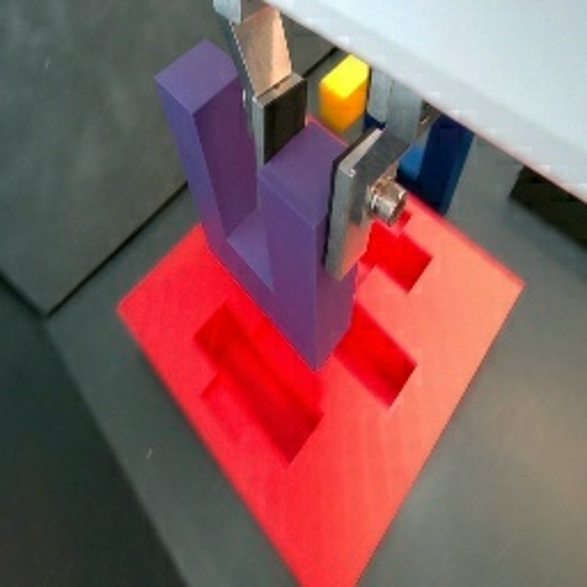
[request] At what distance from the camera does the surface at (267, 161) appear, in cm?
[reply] 14 cm.
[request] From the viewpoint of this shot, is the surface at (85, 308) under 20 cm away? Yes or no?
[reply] No.
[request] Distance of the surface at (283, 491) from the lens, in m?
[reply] 0.23 m.
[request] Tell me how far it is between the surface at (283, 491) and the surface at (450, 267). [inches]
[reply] 7 in.
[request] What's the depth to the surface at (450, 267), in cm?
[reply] 29 cm.
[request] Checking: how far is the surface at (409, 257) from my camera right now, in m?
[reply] 0.31 m.
